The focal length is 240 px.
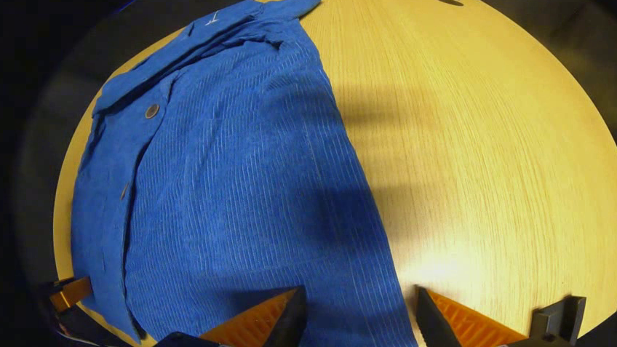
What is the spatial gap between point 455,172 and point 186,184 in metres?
0.205

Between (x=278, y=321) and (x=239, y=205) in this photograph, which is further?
(x=239, y=205)

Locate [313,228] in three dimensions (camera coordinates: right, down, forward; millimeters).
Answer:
(3, 38, 142)

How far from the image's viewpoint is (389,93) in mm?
181

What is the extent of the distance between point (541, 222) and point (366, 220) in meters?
0.145

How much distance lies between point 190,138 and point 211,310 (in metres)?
0.159

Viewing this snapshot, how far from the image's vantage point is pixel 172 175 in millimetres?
180

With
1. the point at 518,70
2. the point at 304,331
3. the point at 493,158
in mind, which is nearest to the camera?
the point at 304,331

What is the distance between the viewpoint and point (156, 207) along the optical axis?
0.172 m

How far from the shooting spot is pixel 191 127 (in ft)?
0.644

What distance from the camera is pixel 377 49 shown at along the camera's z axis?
8.30 inches

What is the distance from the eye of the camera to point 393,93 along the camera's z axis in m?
0.180

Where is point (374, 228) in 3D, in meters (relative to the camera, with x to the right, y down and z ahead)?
(0.040, 0.038, 0.136)

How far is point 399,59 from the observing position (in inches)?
7.84

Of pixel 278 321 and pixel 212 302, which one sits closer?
pixel 278 321

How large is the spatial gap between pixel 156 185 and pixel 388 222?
197mm

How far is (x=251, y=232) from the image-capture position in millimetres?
148

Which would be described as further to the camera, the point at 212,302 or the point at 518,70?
the point at 518,70

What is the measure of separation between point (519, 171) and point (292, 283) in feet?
0.646

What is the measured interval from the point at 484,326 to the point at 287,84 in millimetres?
238

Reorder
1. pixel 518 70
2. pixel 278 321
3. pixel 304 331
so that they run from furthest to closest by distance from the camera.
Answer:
pixel 518 70 → pixel 304 331 → pixel 278 321

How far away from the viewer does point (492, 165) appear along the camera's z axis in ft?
0.449

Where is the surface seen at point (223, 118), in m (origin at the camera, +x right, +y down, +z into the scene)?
(-0.076, -0.056, 0.193)
